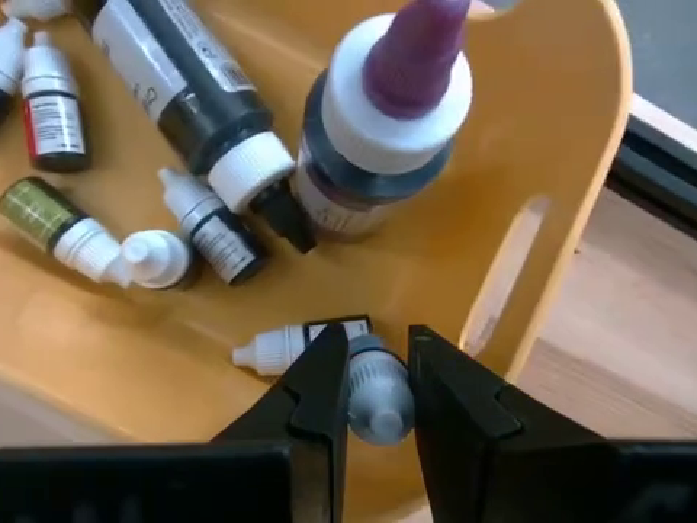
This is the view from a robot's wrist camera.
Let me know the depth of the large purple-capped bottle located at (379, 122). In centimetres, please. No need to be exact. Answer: 9 cm
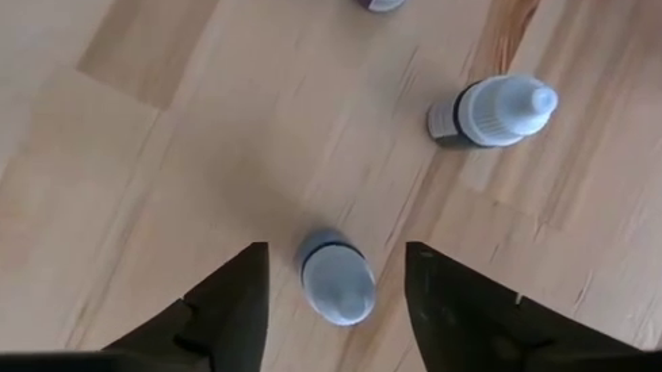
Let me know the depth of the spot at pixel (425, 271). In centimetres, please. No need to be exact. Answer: 9 cm
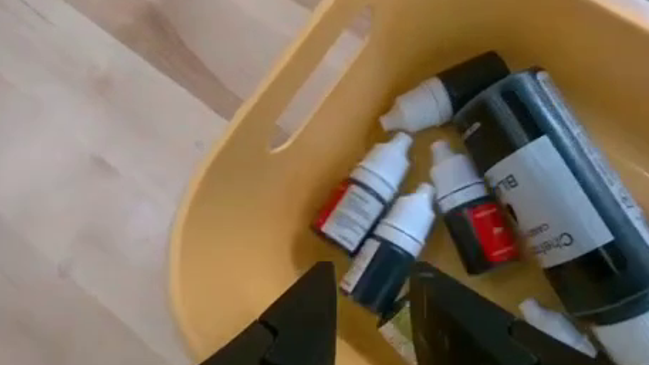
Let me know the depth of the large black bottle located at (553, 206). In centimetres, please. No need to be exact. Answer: 14 cm
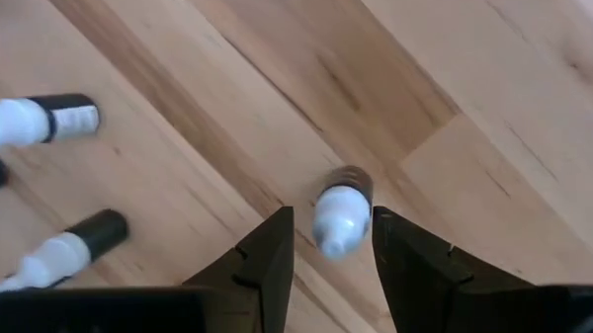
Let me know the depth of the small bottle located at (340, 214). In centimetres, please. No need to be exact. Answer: 9 cm
